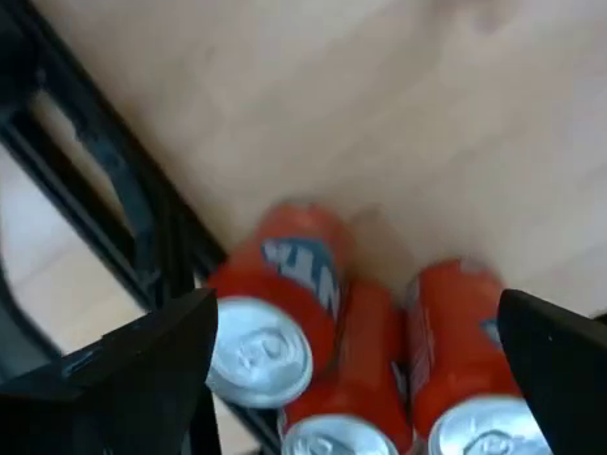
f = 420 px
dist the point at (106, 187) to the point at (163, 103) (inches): 3
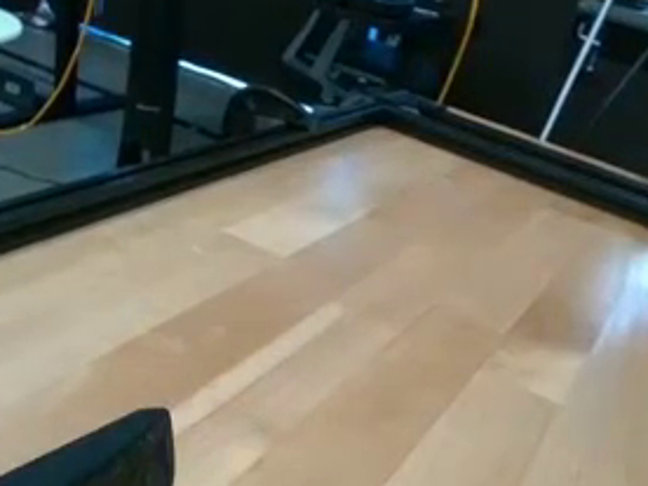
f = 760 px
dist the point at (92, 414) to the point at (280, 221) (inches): 10
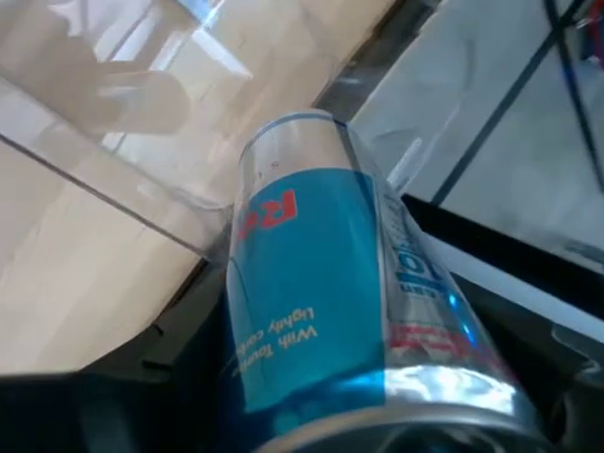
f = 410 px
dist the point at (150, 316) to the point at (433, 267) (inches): 10
